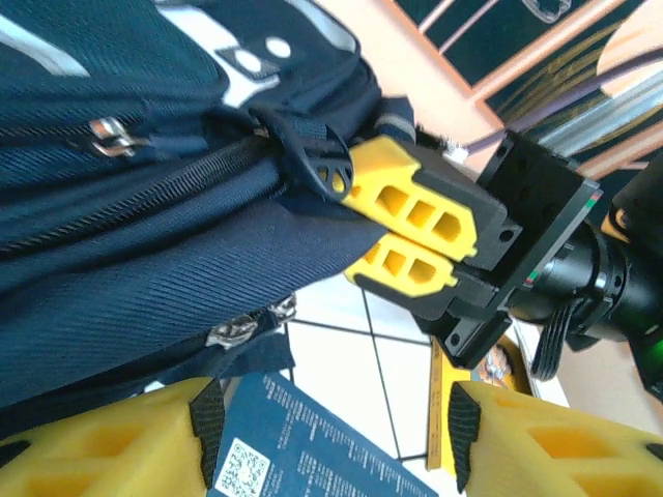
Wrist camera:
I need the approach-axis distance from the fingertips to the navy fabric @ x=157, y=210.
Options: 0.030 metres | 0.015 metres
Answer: 0.015 metres
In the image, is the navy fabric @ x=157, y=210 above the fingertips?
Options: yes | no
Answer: yes
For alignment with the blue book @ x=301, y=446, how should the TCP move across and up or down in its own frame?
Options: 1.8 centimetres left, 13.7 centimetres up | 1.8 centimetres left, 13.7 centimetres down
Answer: 1.8 centimetres left, 13.7 centimetres down
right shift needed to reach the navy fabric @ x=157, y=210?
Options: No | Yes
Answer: No
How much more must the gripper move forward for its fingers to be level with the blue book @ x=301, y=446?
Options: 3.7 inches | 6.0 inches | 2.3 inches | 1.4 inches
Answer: 3.7 inches
